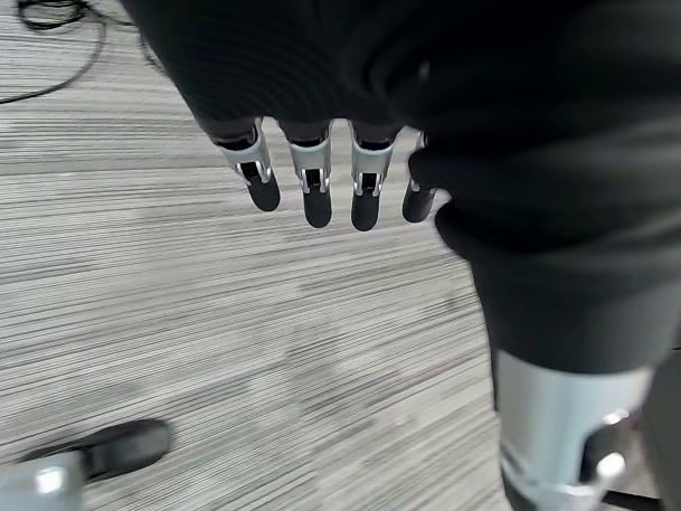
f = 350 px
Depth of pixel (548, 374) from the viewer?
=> 2.4 in.
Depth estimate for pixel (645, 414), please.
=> 25.5 in.
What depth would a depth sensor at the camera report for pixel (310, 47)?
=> 2.5 in.
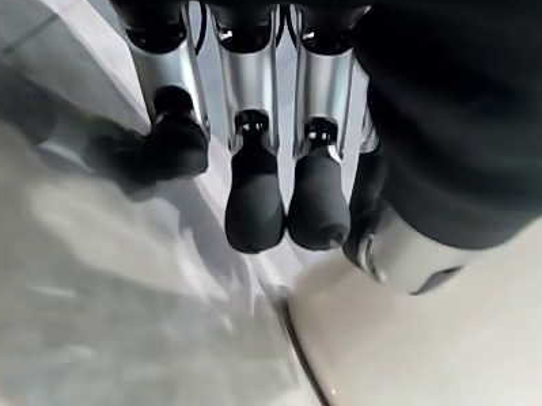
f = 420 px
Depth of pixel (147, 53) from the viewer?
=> 4.3 in.
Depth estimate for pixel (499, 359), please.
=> 5.2 in.
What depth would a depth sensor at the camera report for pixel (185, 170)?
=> 4.6 in.
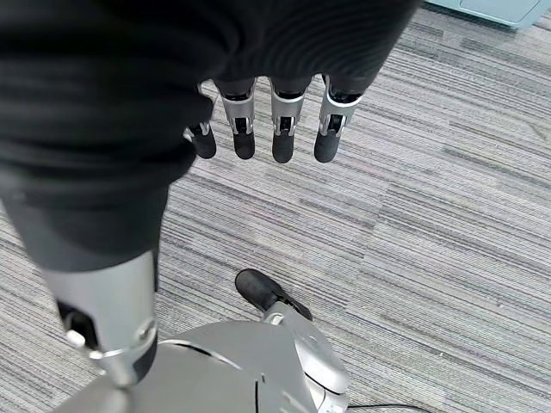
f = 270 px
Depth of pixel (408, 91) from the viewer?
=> 24.4 in.
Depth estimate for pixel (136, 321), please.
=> 3.3 in.
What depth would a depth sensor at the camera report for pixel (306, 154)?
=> 24.0 in.
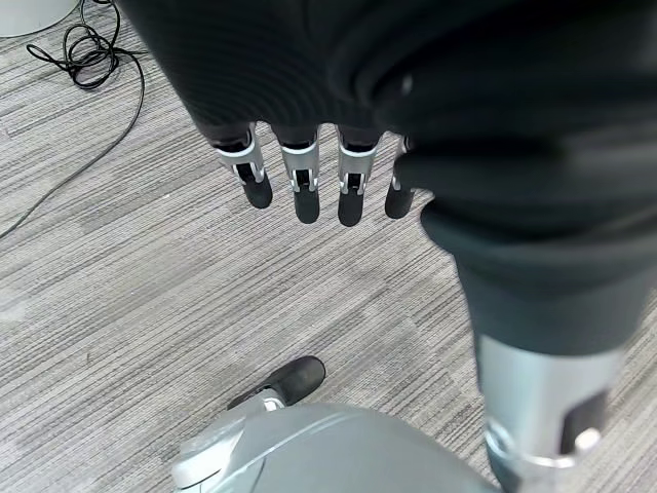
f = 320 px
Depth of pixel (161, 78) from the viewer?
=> 27.4 in.
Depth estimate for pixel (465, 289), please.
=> 3.2 in.
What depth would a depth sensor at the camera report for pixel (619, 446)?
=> 25.3 in.
